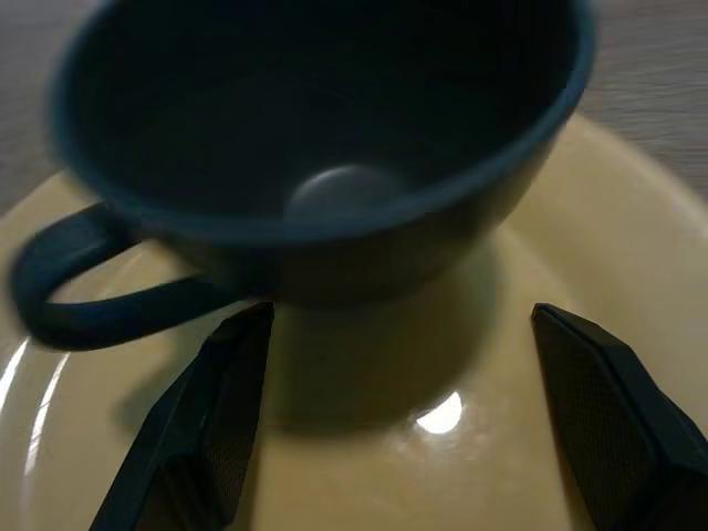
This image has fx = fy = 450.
I'd like to know how much farther the point at (x=339, y=499) is than the point at (x=611, y=349) from where the camera is. (in cm) Digits only.
Answer:
2.0
Is the point at (x=146, y=481) nearer the camera than the point at (x=346, y=457) is? (Y/N)
Answer:
Y.
I'd like the distance from the camera to the point at (x=325, y=177). (in cm) Digits only.
Answer:
13.3
Find the depth of the point at (x=571, y=371). (in cm) Digits only.
Answer:
8.6
